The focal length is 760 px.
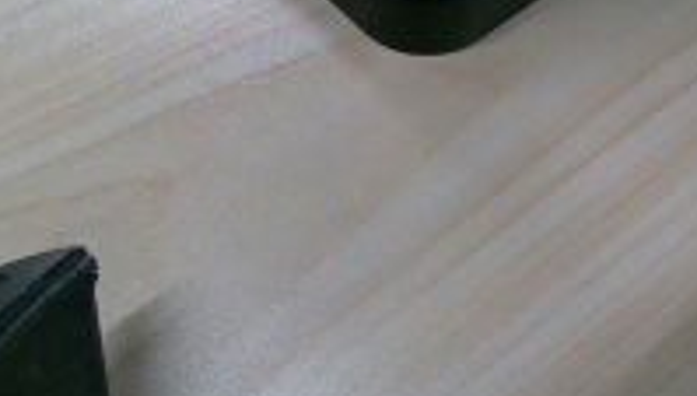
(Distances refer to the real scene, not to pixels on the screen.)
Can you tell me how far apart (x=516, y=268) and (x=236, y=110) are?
4.9 cm

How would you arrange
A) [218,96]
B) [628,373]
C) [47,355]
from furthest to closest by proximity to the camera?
[218,96]
[628,373]
[47,355]

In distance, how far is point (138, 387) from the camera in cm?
10.0

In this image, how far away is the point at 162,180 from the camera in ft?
0.376

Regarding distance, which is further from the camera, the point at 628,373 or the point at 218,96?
the point at 218,96

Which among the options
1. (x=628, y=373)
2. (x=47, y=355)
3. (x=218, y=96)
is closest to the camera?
(x=47, y=355)

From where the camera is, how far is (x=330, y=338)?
10.2 centimetres

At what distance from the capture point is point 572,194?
110mm

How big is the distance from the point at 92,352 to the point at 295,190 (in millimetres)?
39

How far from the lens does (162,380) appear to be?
10.1 cm

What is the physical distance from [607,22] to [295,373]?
2.99 inches

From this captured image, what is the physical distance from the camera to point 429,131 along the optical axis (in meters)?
0.116

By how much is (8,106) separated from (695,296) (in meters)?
0.106

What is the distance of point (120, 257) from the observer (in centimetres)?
10.9

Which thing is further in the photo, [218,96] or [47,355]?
[218,96]

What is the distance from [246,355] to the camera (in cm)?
10.1

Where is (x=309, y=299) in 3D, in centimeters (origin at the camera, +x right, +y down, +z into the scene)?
(-0.5, 1.4, 10.5)

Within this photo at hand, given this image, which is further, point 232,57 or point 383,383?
point 232,57

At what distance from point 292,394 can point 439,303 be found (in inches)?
0.91

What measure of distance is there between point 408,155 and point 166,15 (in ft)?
0.158

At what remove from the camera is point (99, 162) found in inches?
4.59

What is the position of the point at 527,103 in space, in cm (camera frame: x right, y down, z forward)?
(2.8, -1.5, 11.8)

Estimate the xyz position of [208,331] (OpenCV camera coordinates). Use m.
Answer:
(-0.019, 0.018, 0.103)
